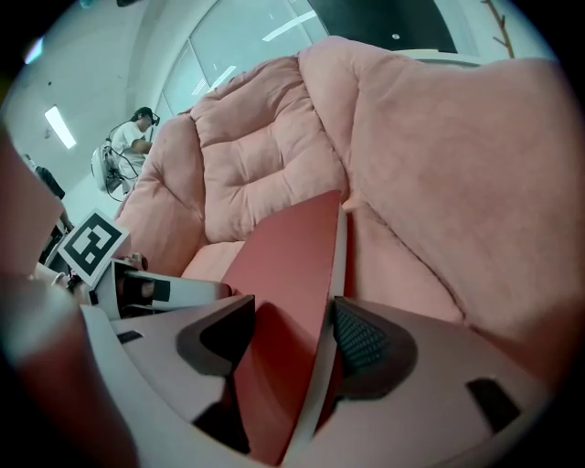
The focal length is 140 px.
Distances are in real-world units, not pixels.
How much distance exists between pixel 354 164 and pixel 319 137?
0.331 feet

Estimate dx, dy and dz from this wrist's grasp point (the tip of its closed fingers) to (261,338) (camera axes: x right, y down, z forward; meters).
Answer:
(-0.016, 0.026, -0.024)

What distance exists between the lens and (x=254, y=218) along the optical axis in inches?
11.47

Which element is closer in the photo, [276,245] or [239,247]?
[276,245]

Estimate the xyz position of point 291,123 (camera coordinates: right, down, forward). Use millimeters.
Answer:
(-7, -240, 266)

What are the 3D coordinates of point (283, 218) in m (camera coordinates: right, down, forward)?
(-0.012, -0.013, 0.162)

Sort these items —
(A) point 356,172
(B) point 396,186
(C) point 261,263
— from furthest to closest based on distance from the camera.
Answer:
(A) point 356,172
(C) point 261,263
(B) point 396,186

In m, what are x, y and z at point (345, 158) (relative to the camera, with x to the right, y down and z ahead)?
(0.095, -0.133, 0.232)

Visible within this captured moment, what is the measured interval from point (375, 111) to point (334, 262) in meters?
0.170

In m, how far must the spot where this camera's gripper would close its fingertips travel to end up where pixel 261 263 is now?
0.041

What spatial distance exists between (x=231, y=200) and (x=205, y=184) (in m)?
0.107

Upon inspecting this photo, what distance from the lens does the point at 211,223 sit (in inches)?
11.66

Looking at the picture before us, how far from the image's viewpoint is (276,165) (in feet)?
0.997

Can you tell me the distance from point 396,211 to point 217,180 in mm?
367

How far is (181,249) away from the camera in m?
0.229

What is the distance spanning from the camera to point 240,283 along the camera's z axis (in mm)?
128

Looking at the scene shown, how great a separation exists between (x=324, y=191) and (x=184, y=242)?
11.83 inches

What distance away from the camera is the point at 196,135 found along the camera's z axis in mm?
322

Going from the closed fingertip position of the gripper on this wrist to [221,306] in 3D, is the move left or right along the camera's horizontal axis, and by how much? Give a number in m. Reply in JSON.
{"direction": "left", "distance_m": 0.037}

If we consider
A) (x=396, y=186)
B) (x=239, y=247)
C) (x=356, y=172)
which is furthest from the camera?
(x=239, y=247)

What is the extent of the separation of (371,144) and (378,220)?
9.2cm

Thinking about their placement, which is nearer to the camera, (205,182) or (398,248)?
(398,248)

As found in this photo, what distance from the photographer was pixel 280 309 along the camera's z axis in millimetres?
95

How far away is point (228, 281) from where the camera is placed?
0.137 meters

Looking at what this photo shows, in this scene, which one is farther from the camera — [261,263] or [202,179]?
[202,179]

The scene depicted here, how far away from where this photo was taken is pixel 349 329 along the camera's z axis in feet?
0.218

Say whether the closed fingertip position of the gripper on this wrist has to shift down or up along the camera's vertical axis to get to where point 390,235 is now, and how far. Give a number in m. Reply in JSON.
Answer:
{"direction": "up", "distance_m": 0.047}
